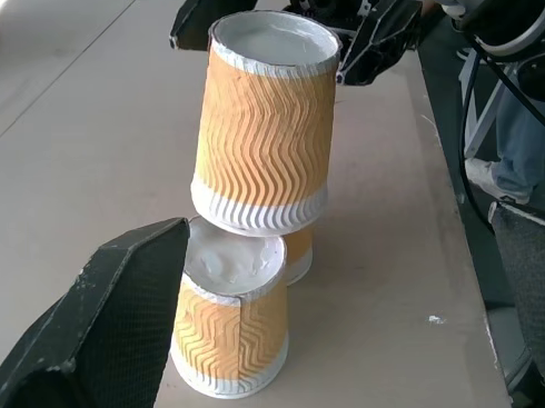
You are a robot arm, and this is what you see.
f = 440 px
As far as I can tell, the paper cups at (265, 136) are 18 centimetres from the camera.
As far as I can tell, point (269, 360) is 23 centimetres from the camera.
Comparing point (311, 312) and point (499, 212), the more distant object is point (311, 312).
In this image, the depth of point (248, 314) is roughly 20 centimetres.
